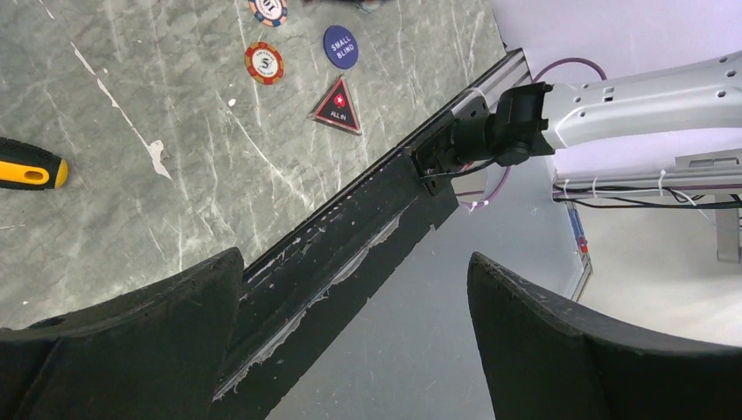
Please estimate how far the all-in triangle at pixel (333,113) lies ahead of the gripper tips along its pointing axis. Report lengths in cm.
The all-in triangle at pixel (333,113) is 26.4 cm ahead.
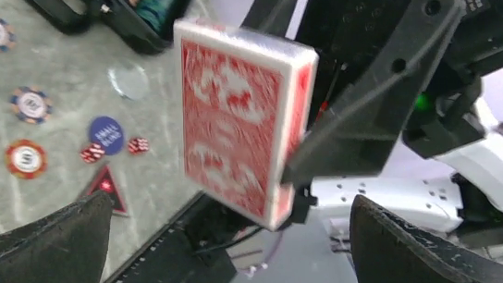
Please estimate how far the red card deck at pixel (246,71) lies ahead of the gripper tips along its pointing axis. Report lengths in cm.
The red card deck at pixel (246,71) is 4.9 cm ahead.
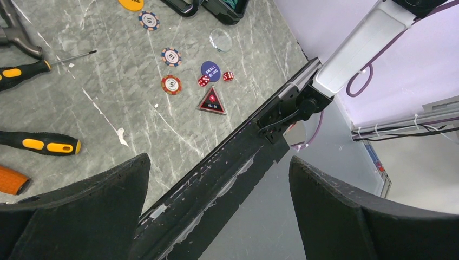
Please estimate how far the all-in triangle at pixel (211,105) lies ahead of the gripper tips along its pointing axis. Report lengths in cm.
The all-in triangle at pixel (211,105) is 27.0 cm ahead.
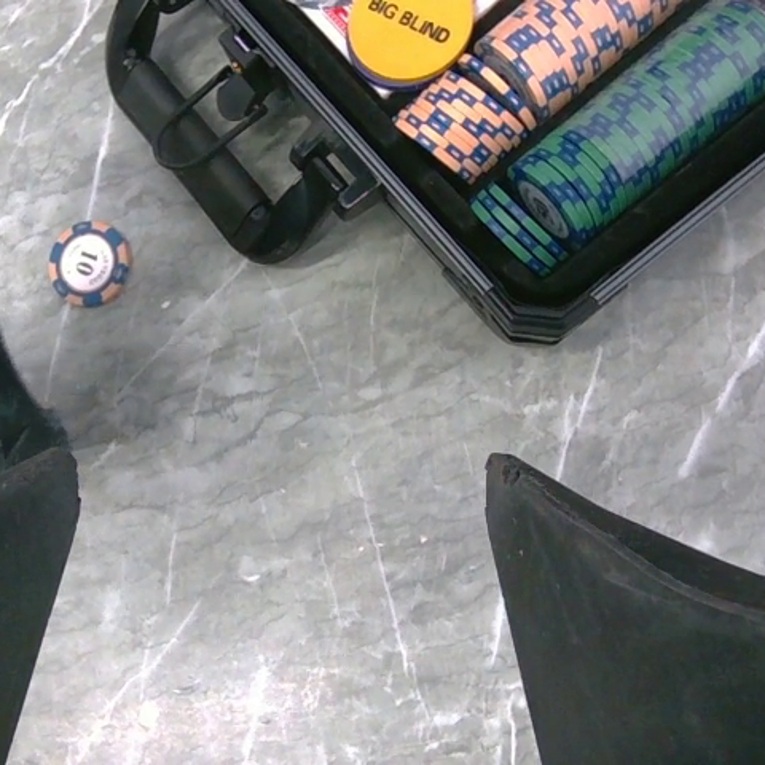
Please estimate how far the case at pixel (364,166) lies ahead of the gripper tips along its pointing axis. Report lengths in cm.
The case at pixel (364,166) is 13.9 cm ahead.
